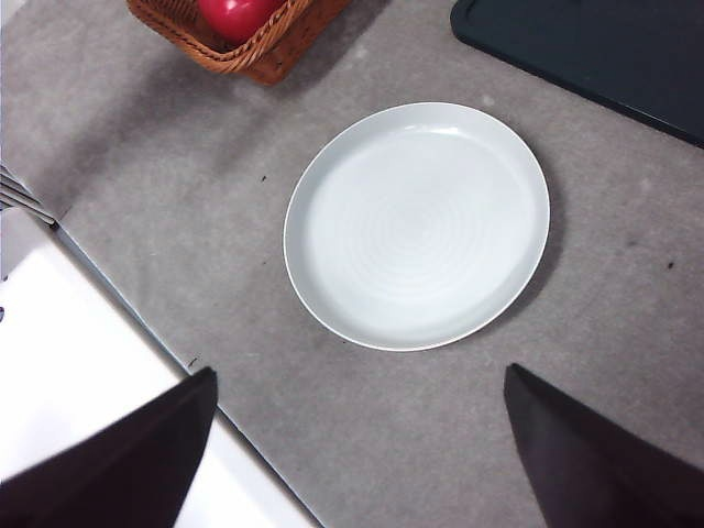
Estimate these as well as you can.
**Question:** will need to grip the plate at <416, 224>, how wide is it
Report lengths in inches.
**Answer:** 7.3in

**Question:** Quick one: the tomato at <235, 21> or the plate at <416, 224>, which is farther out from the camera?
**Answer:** The tomato

